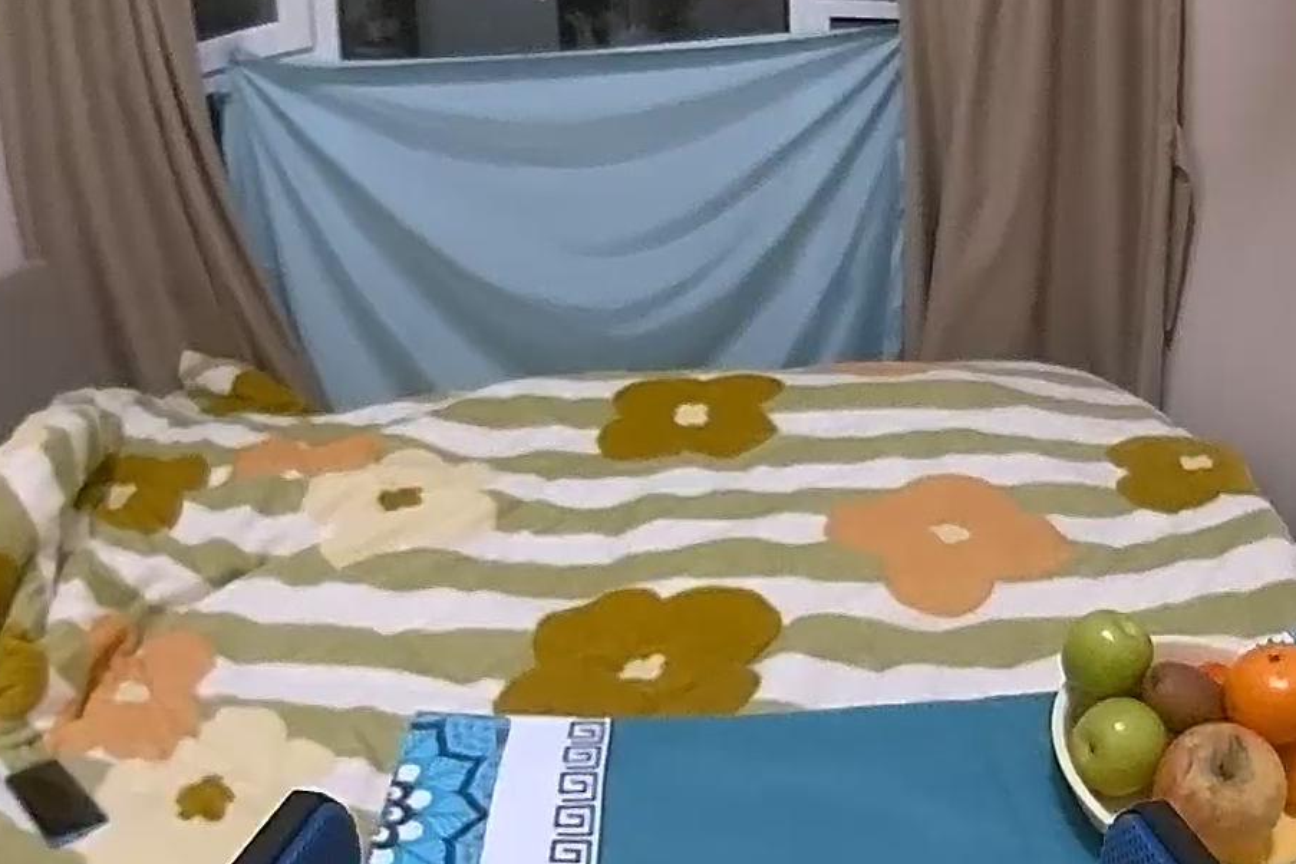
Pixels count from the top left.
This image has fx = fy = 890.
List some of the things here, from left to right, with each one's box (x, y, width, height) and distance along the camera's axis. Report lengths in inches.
- black smartphone: [7, 761, 101, 84]; 26.3 in
- light blue cloth: [224, 30, 677, 378]; 60.2 in
- green apple: [1062, 610, 92, 98]; 17.9 in
- green apple: [1068, 698, 102, 101]; 16.7 in
- brown kiwi: [1141, 662, 85, 73]; 16.9 in

